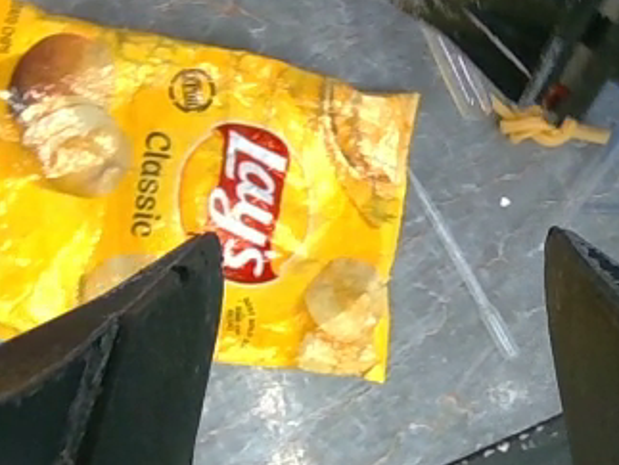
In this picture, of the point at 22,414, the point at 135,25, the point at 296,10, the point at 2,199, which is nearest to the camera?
the point at 22,414

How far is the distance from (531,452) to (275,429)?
0.591 feet

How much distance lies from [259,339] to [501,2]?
8.52 inches

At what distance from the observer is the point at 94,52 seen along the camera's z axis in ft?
1.22

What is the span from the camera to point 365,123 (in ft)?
1.42

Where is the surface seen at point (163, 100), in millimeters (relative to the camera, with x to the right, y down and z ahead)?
(-75, -69, 395)

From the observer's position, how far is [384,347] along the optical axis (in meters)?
0.43

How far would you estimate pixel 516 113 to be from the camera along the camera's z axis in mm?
478

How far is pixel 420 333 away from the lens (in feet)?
1.54

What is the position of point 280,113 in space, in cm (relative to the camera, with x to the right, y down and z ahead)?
(-1.6, -6.7, 42.1)

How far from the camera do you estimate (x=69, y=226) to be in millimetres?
371

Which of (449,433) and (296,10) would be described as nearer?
(296,10)

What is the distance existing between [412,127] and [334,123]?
54 millimetres

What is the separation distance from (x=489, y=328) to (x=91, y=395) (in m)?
0.42

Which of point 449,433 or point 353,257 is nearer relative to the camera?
point 353,257

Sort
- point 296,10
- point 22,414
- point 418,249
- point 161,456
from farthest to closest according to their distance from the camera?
point 418,249, point 296,10, point 161,456, point 22,414

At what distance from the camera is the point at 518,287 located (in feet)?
1.62

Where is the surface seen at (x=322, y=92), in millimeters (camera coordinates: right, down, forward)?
(8, -80, 423)

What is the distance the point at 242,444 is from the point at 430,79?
0.24m

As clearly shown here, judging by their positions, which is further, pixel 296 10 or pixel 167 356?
pixel 296 10

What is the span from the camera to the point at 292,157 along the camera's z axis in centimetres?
42.6

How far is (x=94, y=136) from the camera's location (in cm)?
37.8

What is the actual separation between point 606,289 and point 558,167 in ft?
1.39
